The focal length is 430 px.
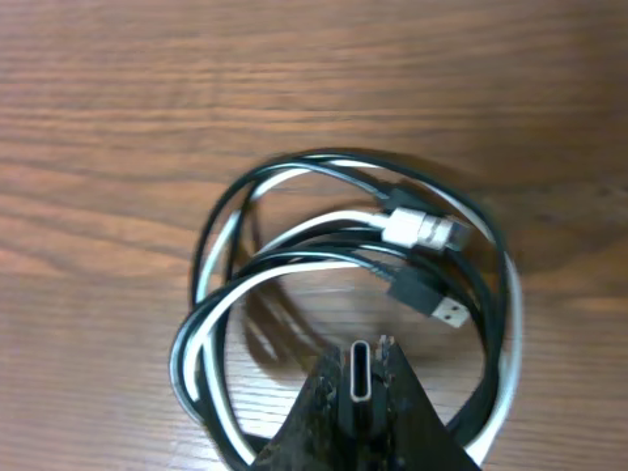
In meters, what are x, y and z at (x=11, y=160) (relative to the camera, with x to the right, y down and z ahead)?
(-0.167, -0.042, 0.249)

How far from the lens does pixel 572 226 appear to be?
176 millimetres

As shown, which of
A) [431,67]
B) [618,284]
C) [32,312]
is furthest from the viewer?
[32,312]

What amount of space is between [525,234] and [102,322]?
8.35 inches

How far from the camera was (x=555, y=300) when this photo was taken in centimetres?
17.5

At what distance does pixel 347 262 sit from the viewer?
7.53 inches

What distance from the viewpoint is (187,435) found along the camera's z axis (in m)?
0.212

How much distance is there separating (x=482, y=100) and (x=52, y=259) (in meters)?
0.234

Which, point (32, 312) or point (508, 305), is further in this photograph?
point (32, 312)

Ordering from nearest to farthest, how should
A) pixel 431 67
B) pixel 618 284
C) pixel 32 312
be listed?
1. pixel 618 284
2. pixel 431 67
3. pixel 32 312

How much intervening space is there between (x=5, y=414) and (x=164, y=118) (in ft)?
0.580

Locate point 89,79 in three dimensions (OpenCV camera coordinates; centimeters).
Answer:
(-12.2, -8.6, 24.1)

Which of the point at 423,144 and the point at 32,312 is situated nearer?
the point at 423,144

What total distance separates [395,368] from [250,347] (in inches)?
5.41

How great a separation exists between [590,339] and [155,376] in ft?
0.668

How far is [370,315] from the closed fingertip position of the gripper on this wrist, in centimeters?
10.1

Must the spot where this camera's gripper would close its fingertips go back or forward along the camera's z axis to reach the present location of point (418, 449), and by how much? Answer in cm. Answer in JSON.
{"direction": "back", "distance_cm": 3.8}

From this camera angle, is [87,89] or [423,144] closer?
[423,144]

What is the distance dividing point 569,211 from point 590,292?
0.036 m

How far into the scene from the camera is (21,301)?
24.0cm

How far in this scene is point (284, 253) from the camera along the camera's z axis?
187 millimetres

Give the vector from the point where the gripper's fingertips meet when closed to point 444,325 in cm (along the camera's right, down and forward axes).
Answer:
(5.0, 0.6, 9.1)

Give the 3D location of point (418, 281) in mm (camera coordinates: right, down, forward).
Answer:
(43, 19, 173)

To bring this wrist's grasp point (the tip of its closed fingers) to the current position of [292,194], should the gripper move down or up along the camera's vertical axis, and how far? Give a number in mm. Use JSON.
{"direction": "up", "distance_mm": 54}

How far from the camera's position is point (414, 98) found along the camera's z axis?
19.7 centimetres

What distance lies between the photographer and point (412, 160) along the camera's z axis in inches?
7.68

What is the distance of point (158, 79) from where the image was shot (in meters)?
0.231
